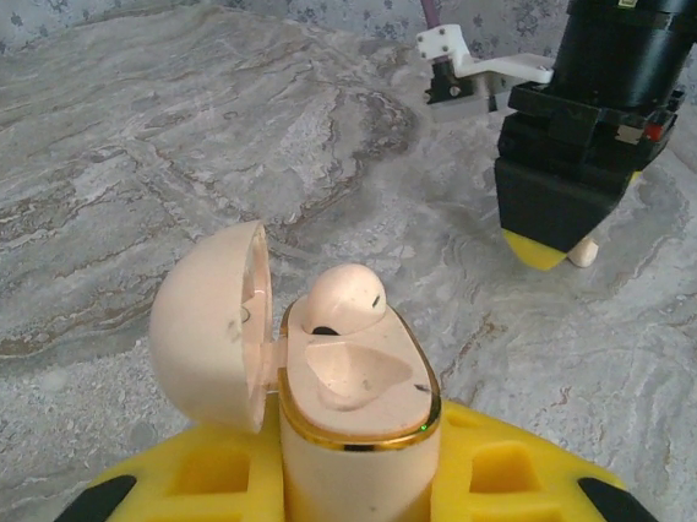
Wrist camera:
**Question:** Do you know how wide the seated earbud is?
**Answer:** 0.012 m.

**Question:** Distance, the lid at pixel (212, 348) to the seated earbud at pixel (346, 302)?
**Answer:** 0.023 m.

